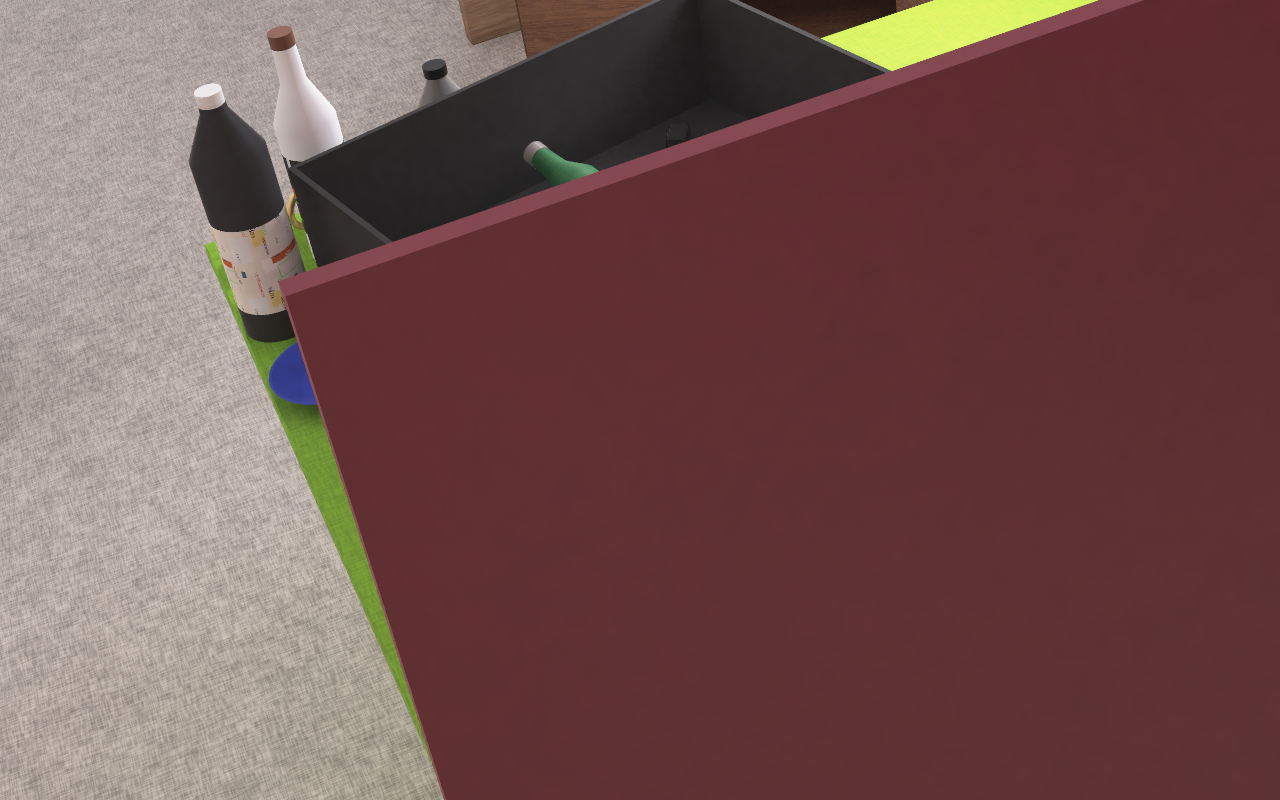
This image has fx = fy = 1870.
distance camera to the bottle located at (245, 214) (meters): 2.09
the spot at (571, 177) distance from viewpoint (meters): 2.21
direct distance the spot at (315, 242)–the bottle located at (245, 214) (meters): 0.14
the spot at (511, 51) distance from viewpoint (meters): 4.38
spatial distance the spot at (610, 4) to the spot at (511, 51) (meters): 1.12
3D dist the spot at (933, 746) to the spot at (571, 177) (meters): 0.86
deeper of the spot at (780, 93) and the spot at (610, 4): spot at (610, 4)
